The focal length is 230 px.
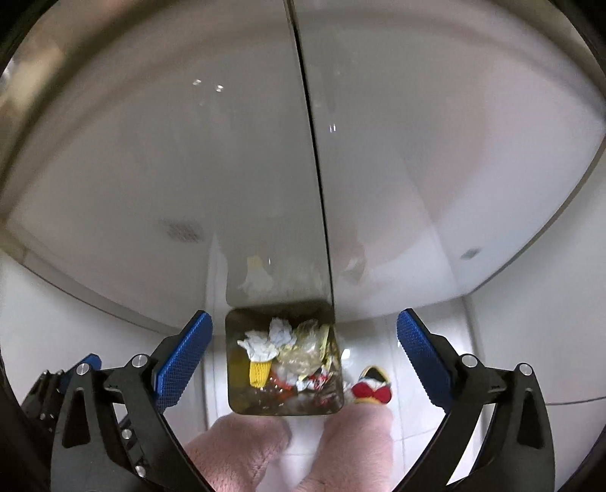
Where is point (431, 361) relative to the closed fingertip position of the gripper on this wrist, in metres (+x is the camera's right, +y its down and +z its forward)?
(0.050, 0.008, -0.056)

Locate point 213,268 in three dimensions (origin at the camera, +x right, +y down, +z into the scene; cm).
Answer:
(-10.5, 2.3, 26.1)

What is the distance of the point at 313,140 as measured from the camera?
5.11 inches

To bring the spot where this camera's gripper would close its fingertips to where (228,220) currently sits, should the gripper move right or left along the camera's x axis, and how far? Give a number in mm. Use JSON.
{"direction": "left", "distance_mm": 63}

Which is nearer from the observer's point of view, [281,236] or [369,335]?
[281,236]

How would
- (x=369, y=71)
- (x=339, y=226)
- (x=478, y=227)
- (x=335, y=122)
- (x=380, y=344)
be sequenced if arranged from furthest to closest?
1. (x=380, y=344)
2. (x=478, y=227)
3. (x=339, y=226)
4. (x=335, y=122)
5. (x=369, y=71)

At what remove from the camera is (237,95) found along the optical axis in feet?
0.313

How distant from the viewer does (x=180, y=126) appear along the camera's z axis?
104 mm

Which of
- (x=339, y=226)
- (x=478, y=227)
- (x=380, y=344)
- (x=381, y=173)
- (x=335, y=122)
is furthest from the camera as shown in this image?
(x=380, y=344)

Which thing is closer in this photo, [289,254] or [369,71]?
[369,71]

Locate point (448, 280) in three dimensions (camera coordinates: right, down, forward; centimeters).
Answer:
(31.0, 6.6, 42.4)

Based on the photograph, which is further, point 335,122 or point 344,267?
point 344,267

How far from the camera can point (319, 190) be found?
0.171 meters

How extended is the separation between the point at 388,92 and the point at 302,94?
0.047 metres

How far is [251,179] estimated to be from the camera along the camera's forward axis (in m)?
0.152

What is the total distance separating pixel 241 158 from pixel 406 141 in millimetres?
107

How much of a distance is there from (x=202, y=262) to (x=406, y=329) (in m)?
0.220

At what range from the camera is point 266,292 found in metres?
0.347

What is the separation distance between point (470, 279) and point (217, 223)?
569 millimetres

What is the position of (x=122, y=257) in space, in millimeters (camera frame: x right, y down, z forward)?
(-211, 10, 213)

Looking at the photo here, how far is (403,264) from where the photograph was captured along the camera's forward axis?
0.314 metres

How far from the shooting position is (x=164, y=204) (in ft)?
0.515

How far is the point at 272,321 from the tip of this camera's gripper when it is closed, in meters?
0.309

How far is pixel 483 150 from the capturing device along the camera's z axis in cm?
13.3

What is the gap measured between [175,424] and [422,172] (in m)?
0.747

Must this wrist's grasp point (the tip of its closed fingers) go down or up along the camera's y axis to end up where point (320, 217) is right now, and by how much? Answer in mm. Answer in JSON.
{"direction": "up", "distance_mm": 64}

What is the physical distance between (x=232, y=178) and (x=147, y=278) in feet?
0.737
